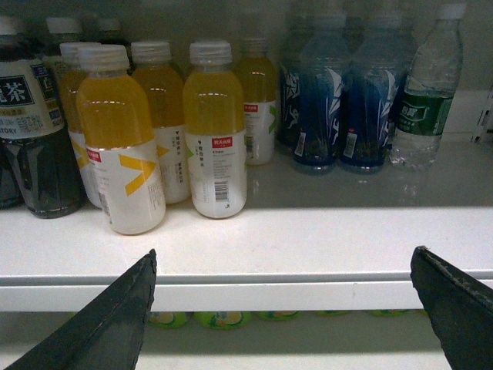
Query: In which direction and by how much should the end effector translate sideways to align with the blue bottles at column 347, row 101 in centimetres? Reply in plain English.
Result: Centering the tool tip on the blue bottles at column 347, row 101 calls for a sideways translation of 11.9 centimetres right.
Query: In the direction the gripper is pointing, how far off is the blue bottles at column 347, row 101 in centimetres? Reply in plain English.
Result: Only counting the approach direction, the blue bottles at column 347, row 101 are forward of the fingertip plane by 36.8 centimetres.
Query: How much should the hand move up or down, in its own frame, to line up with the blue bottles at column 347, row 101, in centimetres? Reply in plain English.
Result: The TCP, moving up or down in the end effector's frame to center on the blue bottles at column 347, row 101, needs to go 4.2 centimetres down.
